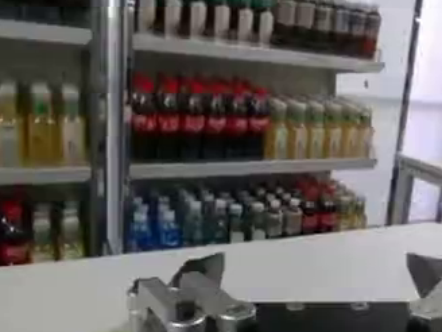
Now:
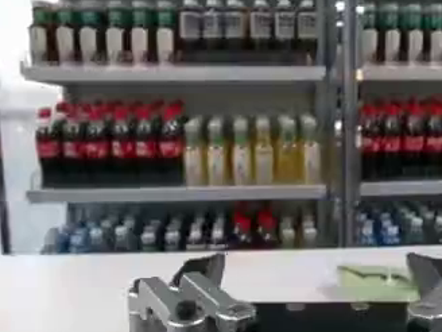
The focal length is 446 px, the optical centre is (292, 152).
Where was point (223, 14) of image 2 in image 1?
out of view
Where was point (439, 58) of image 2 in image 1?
[224, 35]
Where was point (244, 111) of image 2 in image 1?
out of view
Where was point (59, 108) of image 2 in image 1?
out of view
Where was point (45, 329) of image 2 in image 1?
out of view
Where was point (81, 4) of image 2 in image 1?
out of view
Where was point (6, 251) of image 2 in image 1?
out of view
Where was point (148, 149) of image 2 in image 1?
out of view
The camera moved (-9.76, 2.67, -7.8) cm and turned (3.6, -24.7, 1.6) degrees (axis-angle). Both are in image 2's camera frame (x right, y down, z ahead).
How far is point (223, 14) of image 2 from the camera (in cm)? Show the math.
Match in image 1: out of view, so can't triangulate
Depth ≈ 134.0 cm
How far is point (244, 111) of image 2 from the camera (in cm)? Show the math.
Match in image 1: out of view, so can't triangulate
Depth ≈ 162.0 cm
